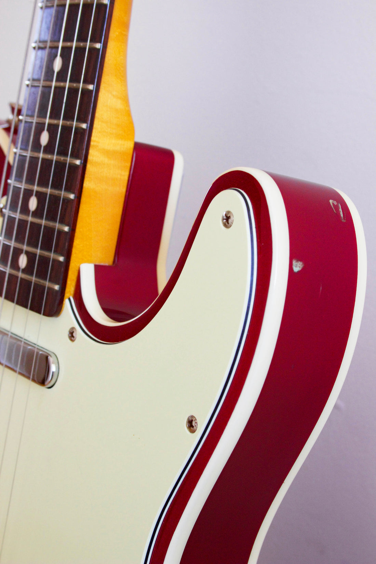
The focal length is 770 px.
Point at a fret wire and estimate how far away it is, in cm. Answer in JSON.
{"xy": [66, 44], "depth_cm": 46.3}
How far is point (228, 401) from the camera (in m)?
0.36
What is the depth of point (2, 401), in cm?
48.9
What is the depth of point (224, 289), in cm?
37.2
